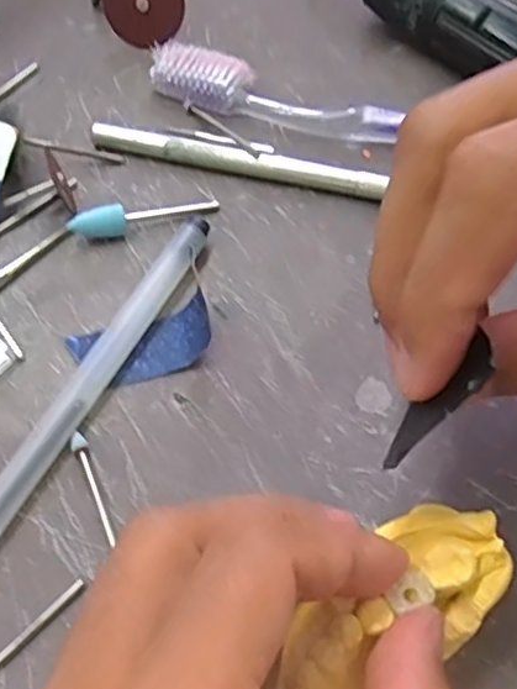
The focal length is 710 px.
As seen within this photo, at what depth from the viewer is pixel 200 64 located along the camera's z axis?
0.886ft

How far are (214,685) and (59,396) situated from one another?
118 millimetres

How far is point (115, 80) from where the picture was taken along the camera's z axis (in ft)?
0.93

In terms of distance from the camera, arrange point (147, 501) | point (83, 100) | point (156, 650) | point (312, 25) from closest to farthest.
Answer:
point (156, 650) → point (147, 501) → point (83, 100) → point (312, 25)

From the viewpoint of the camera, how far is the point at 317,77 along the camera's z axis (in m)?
0.28

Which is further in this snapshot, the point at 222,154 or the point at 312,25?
the point at 312,25

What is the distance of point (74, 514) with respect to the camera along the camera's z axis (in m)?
0.18

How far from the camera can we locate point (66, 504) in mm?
186

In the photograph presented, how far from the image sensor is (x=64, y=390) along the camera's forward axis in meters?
0.20

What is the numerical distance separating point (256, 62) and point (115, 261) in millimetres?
112

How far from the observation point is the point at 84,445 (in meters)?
0.19

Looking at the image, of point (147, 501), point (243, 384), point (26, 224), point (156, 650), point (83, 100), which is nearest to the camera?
point (156, 650)

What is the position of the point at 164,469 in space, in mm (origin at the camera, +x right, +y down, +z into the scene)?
(-26, 34, 193)

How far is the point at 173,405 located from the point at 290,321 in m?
0.05

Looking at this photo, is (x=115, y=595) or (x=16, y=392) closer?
(x=115, y=595)

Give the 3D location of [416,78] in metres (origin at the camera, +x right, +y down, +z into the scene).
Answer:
(0.060, -0.101, 0.281)

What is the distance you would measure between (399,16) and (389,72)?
20 millimetres

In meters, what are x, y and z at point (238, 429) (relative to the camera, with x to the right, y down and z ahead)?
(-0.006, 0.024, 0.200)

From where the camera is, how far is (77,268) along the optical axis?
0.23m

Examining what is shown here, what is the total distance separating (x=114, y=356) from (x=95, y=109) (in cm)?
11.3

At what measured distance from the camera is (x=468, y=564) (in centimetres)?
15.1

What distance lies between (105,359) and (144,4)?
0.16 m

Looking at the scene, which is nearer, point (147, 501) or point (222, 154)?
point (147, 501)
